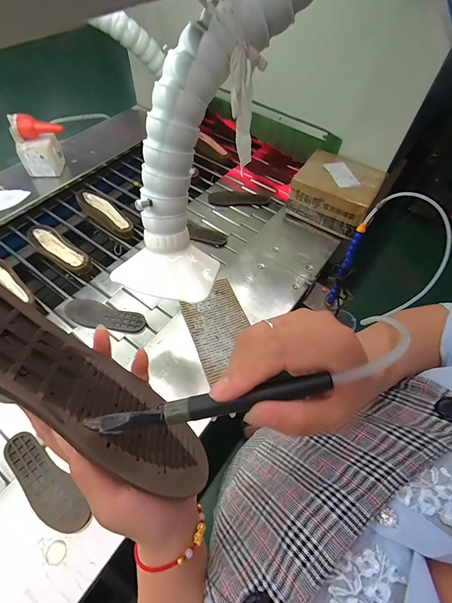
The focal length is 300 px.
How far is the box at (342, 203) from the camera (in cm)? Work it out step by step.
Edge pixels: (293, 177), (369, 209)
Physical size ≈ 27.7 cm
Size in pixels = √((369 - 293)² + (209 - 177)²) = 82 px
Depth = focal length · physical size / size in pixels = 300 · 27.7 / 82 = 101.3 cm
